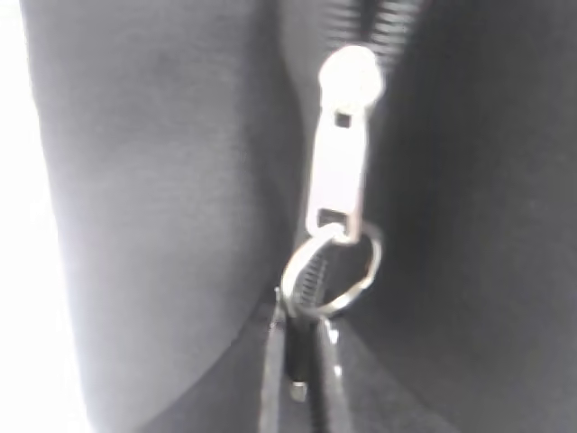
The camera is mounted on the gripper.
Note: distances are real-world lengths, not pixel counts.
From the spot at column 188, row 84 to the spot at column 222, row 316 it is 7 cm.
The z-distance from the camera to the spot at column 222, row 316 is 14 cm.
From the lens, the spot at column 188, row 84 is about 12 cm away.
